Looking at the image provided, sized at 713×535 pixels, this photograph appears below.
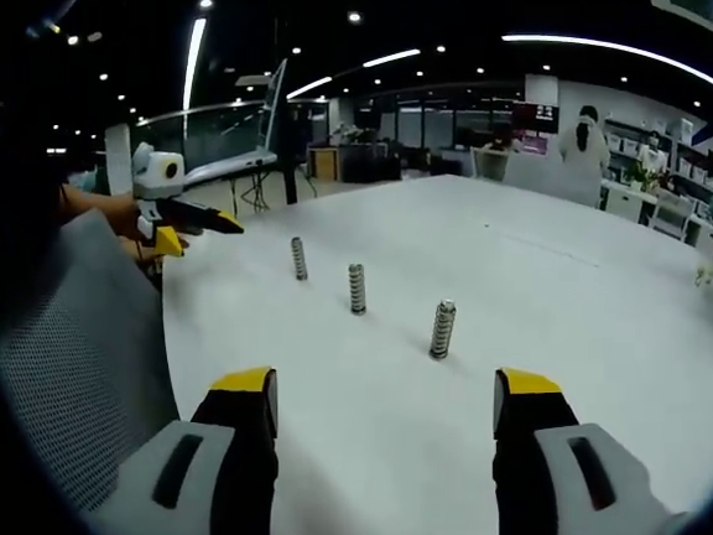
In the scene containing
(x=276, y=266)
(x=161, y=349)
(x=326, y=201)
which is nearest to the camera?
(x=161, y=349)

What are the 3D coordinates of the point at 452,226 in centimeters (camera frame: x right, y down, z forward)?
(20.4, -8.8, 52.9)

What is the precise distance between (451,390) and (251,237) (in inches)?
19.49

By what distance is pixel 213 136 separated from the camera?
4.427 m

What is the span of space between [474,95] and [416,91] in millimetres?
1234

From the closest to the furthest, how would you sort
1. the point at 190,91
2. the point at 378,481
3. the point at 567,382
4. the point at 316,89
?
the point at 378,481 < the point at 567,382 < the point at 190,91 < the point at 316,89

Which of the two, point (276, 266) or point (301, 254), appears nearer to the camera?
point (301, 254)

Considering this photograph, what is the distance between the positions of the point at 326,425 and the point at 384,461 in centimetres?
5.1

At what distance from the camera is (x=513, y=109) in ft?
10.773

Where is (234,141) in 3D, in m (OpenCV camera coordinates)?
(-2.572, -2.565, 4.583)

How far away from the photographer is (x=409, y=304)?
296mm

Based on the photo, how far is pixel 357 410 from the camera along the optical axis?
7.00 inches

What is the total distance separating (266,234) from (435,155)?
4.339 meters

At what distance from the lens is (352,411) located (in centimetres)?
17.7

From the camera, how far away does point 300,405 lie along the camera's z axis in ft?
0.604

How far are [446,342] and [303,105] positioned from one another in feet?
20.452

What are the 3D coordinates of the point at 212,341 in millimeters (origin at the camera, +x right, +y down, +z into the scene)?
(-161, 82, 253)

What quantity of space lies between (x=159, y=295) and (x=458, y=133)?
5.089 metres

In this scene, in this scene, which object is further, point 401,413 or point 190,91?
point 190,91

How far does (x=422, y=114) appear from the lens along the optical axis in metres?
4.518

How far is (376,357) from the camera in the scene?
0.227 m

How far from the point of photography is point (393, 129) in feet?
16.333
